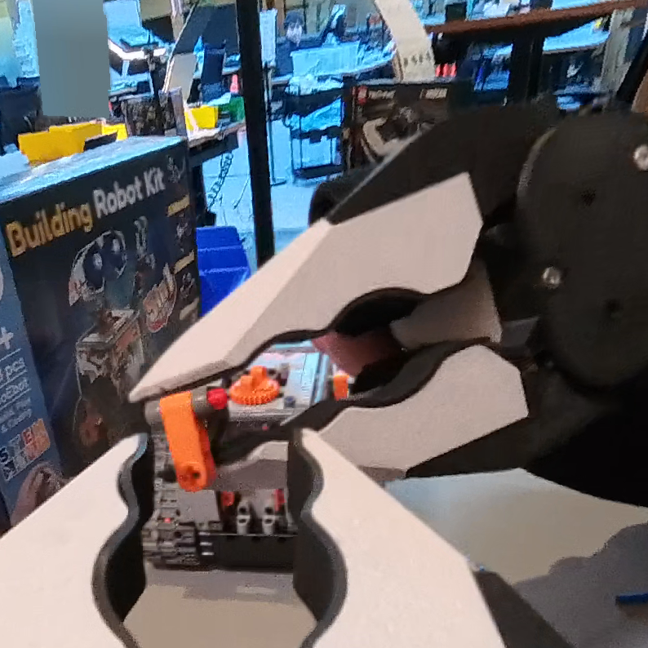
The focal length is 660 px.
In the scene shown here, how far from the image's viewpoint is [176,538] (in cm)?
38.5

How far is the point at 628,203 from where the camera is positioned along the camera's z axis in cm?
20.8

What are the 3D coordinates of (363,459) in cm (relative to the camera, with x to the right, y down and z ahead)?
(0.9, 3.7, 17.1)

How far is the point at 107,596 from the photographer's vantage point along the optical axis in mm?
80

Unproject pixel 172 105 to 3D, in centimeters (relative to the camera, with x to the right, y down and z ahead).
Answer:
(-75.2, -95.7, 340.8)

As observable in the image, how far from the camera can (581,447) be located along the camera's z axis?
12.76 inches

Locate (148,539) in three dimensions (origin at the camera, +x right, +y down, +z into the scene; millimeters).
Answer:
(-111, 136, 385)

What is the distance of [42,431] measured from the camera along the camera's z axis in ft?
1.400

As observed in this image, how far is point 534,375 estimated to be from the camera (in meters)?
0.197

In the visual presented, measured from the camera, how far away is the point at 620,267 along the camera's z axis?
0.206 meters

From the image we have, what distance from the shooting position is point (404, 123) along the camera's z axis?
2.000 meters

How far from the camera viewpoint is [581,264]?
20.0 cm
